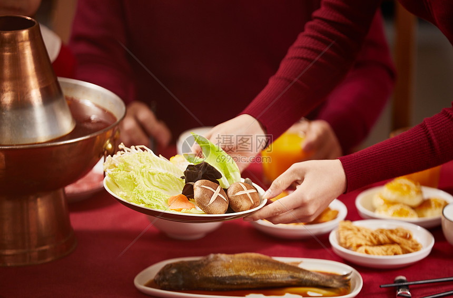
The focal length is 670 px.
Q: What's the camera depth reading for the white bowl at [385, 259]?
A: 1.034 m
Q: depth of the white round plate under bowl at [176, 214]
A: 0.909 m
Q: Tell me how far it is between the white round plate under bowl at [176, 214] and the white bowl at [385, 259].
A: 0.345 m
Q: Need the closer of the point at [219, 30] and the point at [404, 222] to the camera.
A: the point at [404, 222]
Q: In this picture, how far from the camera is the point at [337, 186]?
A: 1.002 m
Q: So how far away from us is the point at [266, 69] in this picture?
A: 1.499 m
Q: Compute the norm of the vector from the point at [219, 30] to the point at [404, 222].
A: 0.610 m
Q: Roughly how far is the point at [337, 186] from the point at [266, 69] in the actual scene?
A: 0.554 m
